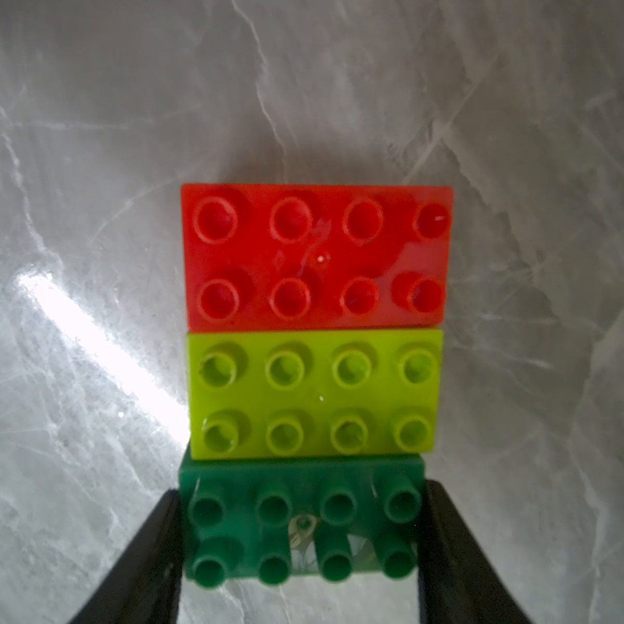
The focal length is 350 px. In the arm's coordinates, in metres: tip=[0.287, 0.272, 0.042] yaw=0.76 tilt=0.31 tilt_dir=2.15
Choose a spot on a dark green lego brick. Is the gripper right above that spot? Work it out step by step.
Dark green lego brick: pixel (280, 518)
Spot straight below the gripper: (277, 510)
Offset right in the picture ≈ 0.001 m
Offset up in the picture ≈ 0.005 m, ignoring height (the point only appears below the landing spot because of the viewpoint)
Picture right, in the arm's axes = (cos(yaw), sin(yaw)) = (cos(0.76), sin(0.76)) = (0.725, 0.689)
Picture up, in the arm's axes = (-sin(yaw), cos(yaw)) = (-0.689, 0.725)
Move = offset right × picture right + offset up × picture up = 0.001 × (0.725, 0.689) + 0.005 × (-0.689, 0.725) = (-0.003, 0.004) m
Target = tip + move = (0.287, 0.272) + (-0.003, 0.004) = (0.284, 0.276) m
Distance to move = √((-0.003)² + 0.004²) = 0.005 m
Lined up (within 0.02 m)? 0.005 < 0.02, so yes
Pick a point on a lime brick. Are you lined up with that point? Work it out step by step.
Lime brick: pixel (286, 393)
Spot straight below the gripper: (277, 510)
Offset right in the picture ≈ 0.002 m
Offset up in the picture ≈ 0.033 m
Picture right, in the arm's axes = (cos(yaw), sin(yaw)) = (cos(0.76), sin(0.76)) = (0.725, 0.689)
Picture up, in the arm's axes = (-sin(yaw), cos(yaw)) = (-0.689, 0.725)
Move = offset right × picture right + offset up × picture up = 0.002 × (0.725, 0.689) + 0.033 × (-0.689, 0.725) = (-0.021, 0.025) m
Target = tip + move = (0.287, 0.272) + (-0.021, 0.025) = (0.266, 0.297) m
Distance to move = √((-0.021)² + 0.025²) = 0.033 m
Lined up (within 0.02 m)? 0.033 ≥ 0.02, so no
